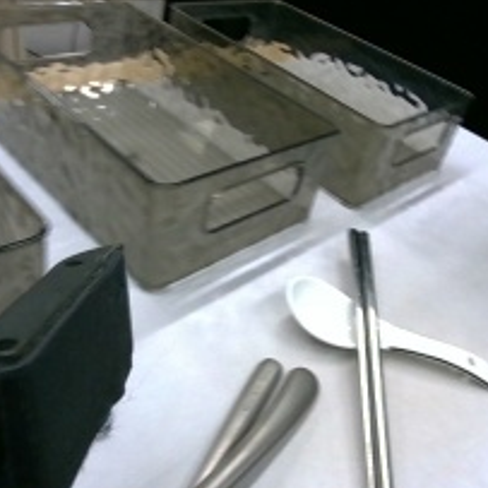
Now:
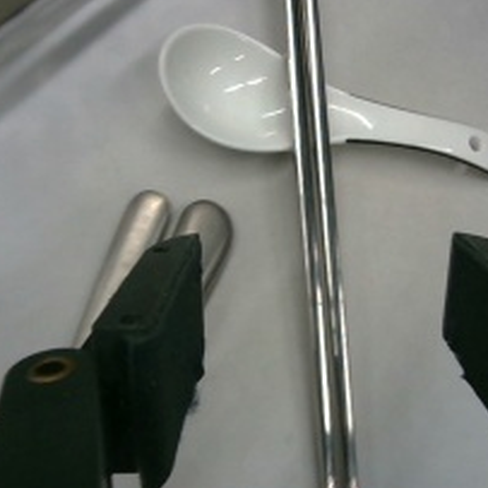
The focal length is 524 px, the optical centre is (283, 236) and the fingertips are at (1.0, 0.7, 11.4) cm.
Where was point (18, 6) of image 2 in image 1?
[209, 261]
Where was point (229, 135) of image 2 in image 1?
[321, 333]
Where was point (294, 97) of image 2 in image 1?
[360, 320]
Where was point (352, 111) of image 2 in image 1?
[394, 333]
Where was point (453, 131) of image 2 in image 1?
[457, 352]
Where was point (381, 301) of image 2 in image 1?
[413, 448]
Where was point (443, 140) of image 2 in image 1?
[451, 356]
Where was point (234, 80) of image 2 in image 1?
[324, 308]
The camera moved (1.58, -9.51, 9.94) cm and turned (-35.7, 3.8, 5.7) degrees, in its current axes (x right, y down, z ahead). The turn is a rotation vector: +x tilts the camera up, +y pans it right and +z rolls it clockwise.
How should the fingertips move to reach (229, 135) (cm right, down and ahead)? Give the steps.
In image 1: (321, 333)
Lens distortion: small
Corrected for the turn = (321, 333) rotated by (35.7, -3.8, -5.7) degrees = (279, -13)
Parallax in y = -13 - 135 = -148 px
Pixels from centre = -13 - 236 = -249 px
Depth = (focal length * move down - pixels from centre * move ahead) / parallax = (524 * (-9.51) - (-249) * 9.94) / (-148) = (-4983.24 - (-2475.06)) / (-148) = -2508.18 / (-148) = 16.9 cm
Right of the camera = (x - centre x) * depth / focal length = (229 - 283) * 16.9 / 524 = -1.7 cm
Down from the camera = (y - centre y) * depth / focal length = (135 - 236) * 16.9 / 524 = -3.3 cm
From the fingertips = (right, down, depth) - fingertips = (-1.7, -3.3, 16.9) - (1.0, 0.7, 11.4) = (-2.7, -4.0, 5.5) cm
Is that point where the fingertips would close? no
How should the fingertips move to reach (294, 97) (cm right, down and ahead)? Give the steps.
In image 1: (360, 320)
Lens distortion: small
Corrected for the turn = (360, 320) rotated by (35.7, -3.8, -5.7) degrees = (321, -33)
Parallax in y = -33 - 97 = -130 px
Pixels from centre = -33 - 236 = -269 px
Depth = (focal length * move down - pixels from centre * move ahead) / parallax = (524 * (-9.51) - (-269) * 9.94) / (-130) = (-4983.24 - (-2673.86)) / (-130) = -2309.38 / (-130) = 17.8 cm
Right of the camera = (x - centre x) * depth / focal length = (294 - 283) * 17.8 / 524 = 0.4 cm
Down from the camera = (y - centre y) * depth / focal length = (97 - 236) * 17.8 / 524 = -4.7 cm
From the fingertips = (right, down, depth) - fingertips = (0.4, -4.7, 17.8) - (1.0, 0.7, 11.4) = (-0.6, -5.4, 6.4) cm
Is that point where the fingertips would close? no
